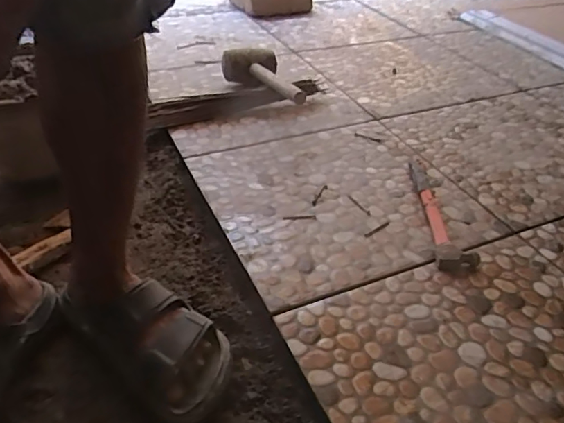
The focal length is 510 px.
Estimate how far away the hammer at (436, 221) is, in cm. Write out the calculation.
Edges: (408, 164), (476, 268)
Actual size across the line of sight ≈ 19.4 cm
Apparent size = √((476 - 408)² + (268 - 164)²) = 124 px
Distance = focal length · actual size / apparent size = 510 · 19.4 / 124 = 79.8 cm
